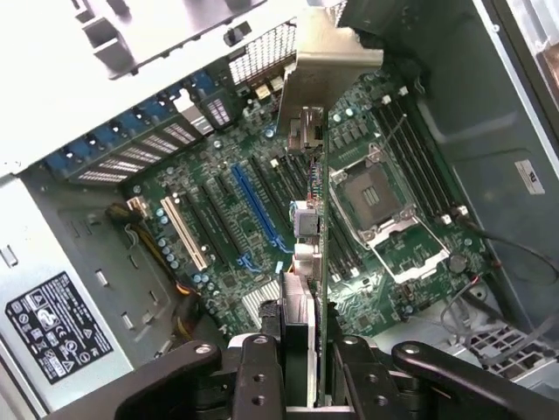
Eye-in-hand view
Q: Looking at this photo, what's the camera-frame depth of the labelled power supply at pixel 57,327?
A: 0.234 metres or so.
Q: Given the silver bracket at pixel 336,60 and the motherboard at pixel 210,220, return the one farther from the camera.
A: It's the motherboard.
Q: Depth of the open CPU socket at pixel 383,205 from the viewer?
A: Estimated at 0.380 metres.
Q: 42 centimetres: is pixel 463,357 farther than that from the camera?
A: no
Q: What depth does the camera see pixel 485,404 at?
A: It's roughly 0.080 metres from the lens.
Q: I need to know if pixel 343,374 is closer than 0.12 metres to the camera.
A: yes
